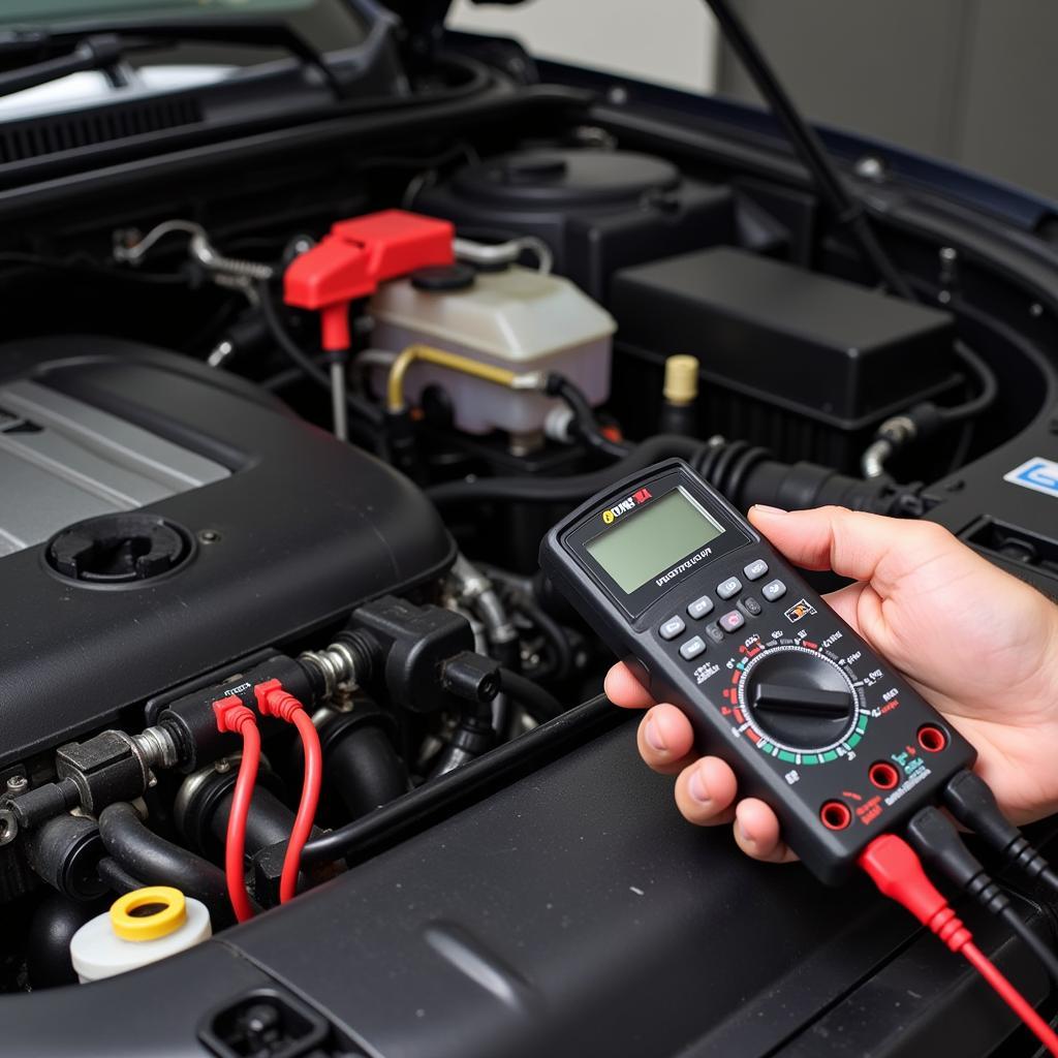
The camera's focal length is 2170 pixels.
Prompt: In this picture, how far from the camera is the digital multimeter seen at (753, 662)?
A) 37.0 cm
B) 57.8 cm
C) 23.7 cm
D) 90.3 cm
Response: D

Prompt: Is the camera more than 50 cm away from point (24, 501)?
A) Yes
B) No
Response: A

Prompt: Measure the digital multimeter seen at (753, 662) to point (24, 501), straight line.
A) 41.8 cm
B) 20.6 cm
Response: A

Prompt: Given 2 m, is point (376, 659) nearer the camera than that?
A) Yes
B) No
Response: A

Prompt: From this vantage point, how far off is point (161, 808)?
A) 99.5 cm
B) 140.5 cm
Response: A

